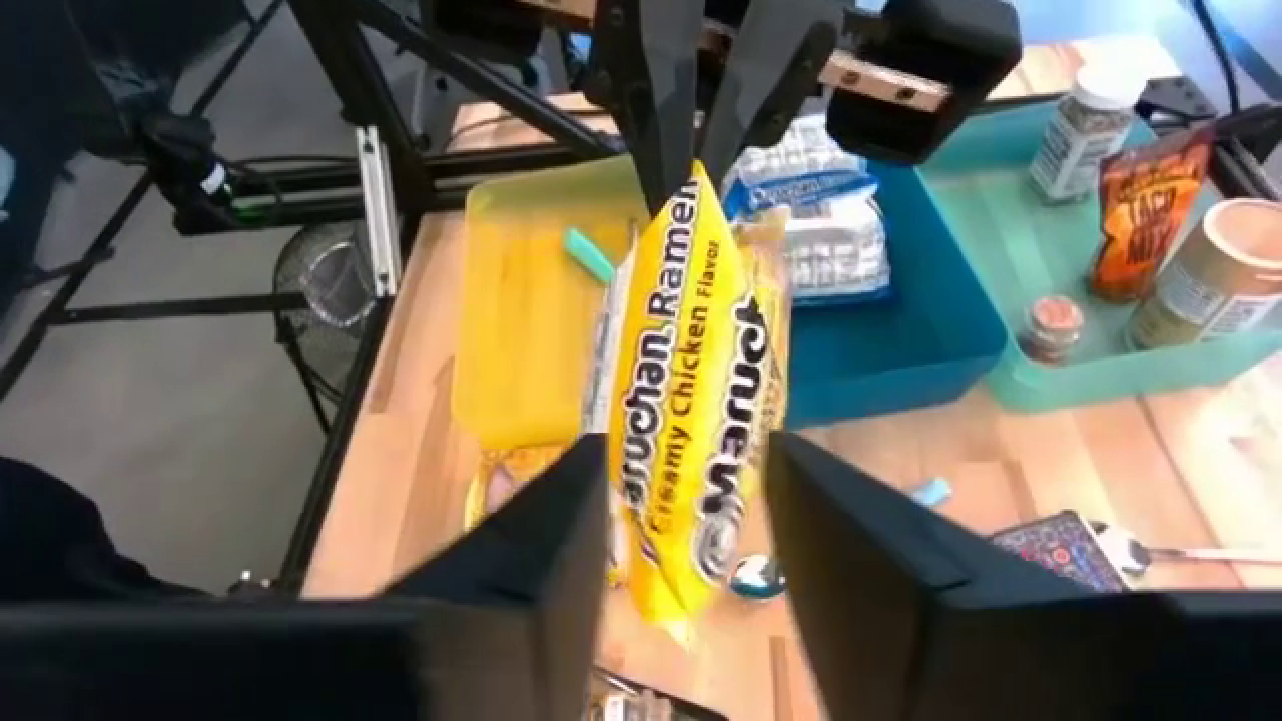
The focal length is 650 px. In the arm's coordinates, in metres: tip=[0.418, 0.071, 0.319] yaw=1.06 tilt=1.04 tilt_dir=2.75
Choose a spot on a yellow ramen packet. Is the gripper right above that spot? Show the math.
Yellow ramen packet: at (698, 361)
Where the gripper would land: (714, 515)
Gap right in the picture ≈ 0.000 m
Gap up in the picture ≈ 0.030 m
Picture right, in the arm's axes = (cos(yaw), sin(yaw)) = (cos(1.06), sin(1.06)) = (0.489, 0.872)
Picture up, in the arm's axes = (-sin(yaw), cos(yaw)) = (-0.872, 0.489)
Move = gap right · picture right + gap up · picture up = 0.000 · (0.489, 0.872) + 0.030 · (-0.872, 0.489) = (-0.026, 0.015) m
Goal = tip + move = (0.418, 0.071) + (-0.026, 0.015) = (0.392, 0.086) m
Distance to move = √((-0.026)² + 0.015²) = 0.030 m
Lined up (within 0.02 m)? 0.030 ≥ 0.02, so no
